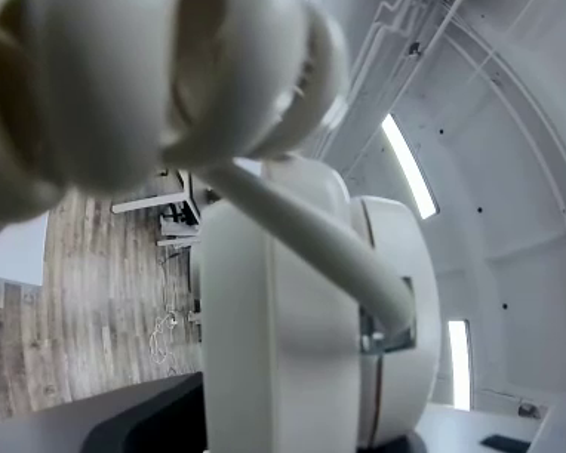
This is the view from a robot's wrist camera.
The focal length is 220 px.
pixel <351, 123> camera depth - 372 centimeters
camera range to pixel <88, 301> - 115 centimeters
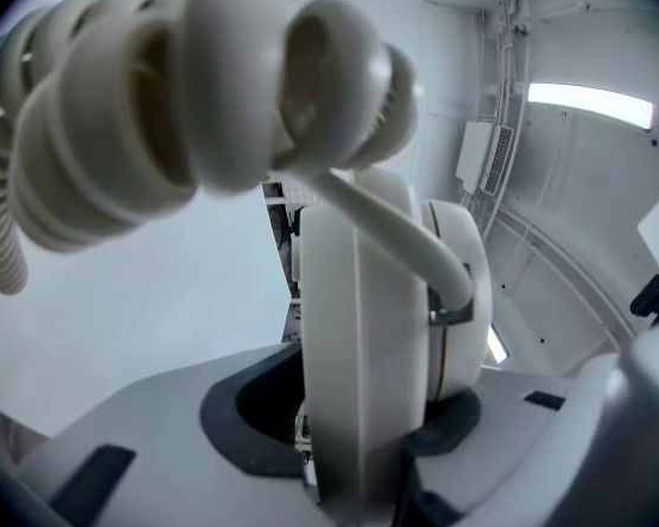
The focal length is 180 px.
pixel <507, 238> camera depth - 207 centimeters
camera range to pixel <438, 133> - 202 centimeters
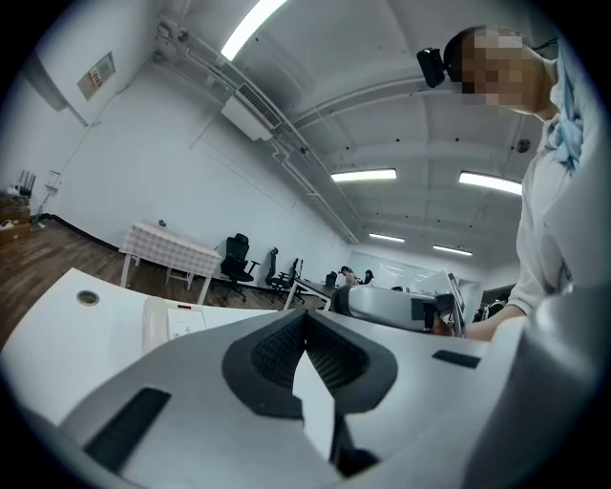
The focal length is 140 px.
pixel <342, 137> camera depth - 254 centimeters
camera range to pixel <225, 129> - 209 centimeters
